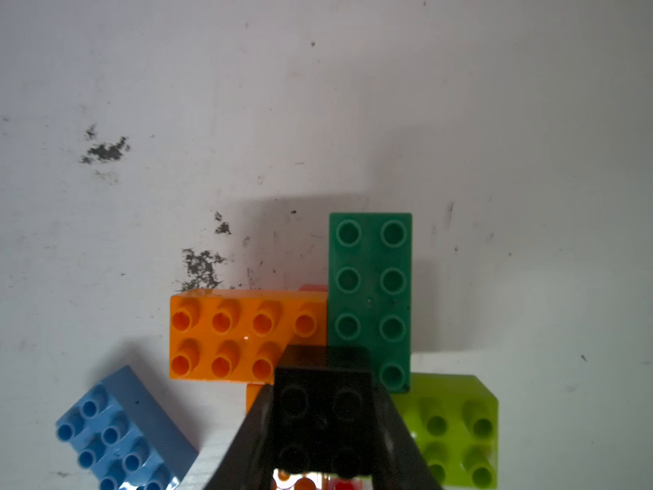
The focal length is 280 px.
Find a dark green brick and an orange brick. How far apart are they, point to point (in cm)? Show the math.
Dark green brick: pixel (371, 288), depth ≈ 10.2 cm
Orange brick: pixel (242, 335), depth ≈ 10.8 cm
Difference in the image plane ≈ 5.3 cm
Depth difference = 10.8 − 10.2 = 0.6 cm
Straight-line distance = √(difference in the image plane² + depth difference²) = √(5.3² + 0.6²) = 5.3 cm
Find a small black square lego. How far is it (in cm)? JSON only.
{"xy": [322, 403], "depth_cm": 7.9}
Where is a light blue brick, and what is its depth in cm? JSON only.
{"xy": [124, 433], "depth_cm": 14.1}
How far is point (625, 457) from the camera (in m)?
0.15
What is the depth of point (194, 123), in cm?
16.0
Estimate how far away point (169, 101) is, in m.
0.16
